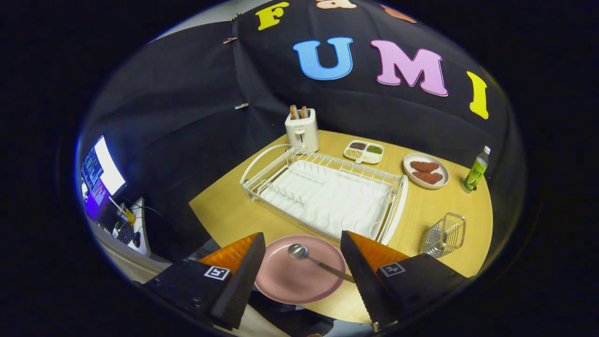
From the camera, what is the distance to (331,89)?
0.646 metres

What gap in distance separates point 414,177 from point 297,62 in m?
0.811

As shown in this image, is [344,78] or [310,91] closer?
[344,78]

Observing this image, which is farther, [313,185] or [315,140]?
[315,140]

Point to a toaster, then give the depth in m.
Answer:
(302, 129), 0.542 m

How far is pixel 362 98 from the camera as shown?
0.607 meters

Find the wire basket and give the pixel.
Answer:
(444, 234)

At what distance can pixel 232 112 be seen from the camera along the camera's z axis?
2.543 ft

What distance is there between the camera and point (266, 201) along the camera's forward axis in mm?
410

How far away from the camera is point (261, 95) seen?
81.7 centimetres

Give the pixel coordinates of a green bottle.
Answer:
[476,171]

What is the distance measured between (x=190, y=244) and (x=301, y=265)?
1.139m

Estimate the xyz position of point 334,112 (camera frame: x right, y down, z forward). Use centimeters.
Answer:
(16.3, -38.0, 73.9)

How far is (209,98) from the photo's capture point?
0.634 m

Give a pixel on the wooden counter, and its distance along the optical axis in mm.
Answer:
(224, 210), 441 mm

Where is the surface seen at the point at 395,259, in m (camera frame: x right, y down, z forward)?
(0.063, 0.067, 0.075)

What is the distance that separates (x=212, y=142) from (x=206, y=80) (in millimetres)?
431

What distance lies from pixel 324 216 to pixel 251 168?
38.9 cm

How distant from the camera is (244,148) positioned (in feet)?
3.052

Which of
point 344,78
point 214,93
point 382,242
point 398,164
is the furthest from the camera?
point 214,93

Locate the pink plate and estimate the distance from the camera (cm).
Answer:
(299, 281), 24.1 cm

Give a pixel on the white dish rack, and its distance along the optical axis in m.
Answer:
(327, 192), 0.440 m

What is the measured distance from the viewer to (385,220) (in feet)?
1.089
